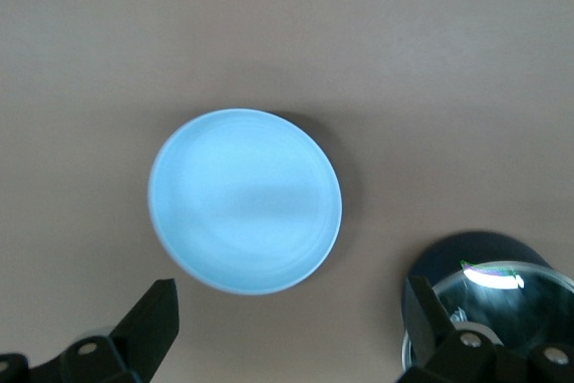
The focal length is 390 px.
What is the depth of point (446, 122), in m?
0.381
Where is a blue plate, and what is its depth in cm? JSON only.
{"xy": [245, 197], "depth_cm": 41.5}
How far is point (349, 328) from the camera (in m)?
0.429
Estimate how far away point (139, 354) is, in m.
0.117
